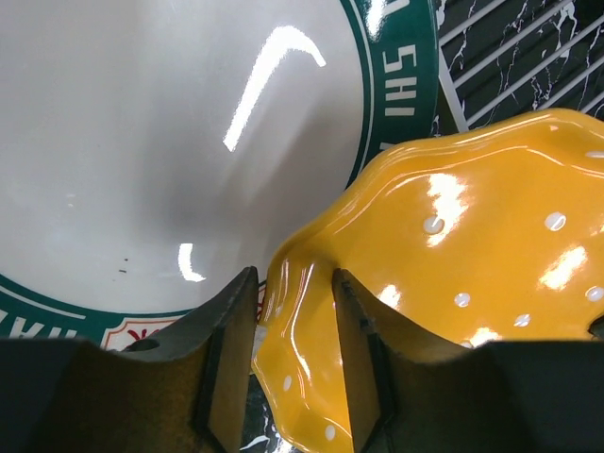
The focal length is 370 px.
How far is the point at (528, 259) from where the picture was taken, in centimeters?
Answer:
15.0 cm
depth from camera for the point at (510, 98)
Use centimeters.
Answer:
27.4 cm
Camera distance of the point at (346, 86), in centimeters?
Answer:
15.4 cm
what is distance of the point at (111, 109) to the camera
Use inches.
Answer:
5.1 in
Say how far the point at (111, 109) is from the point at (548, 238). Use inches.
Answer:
6.8 in
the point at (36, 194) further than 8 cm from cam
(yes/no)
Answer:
yes
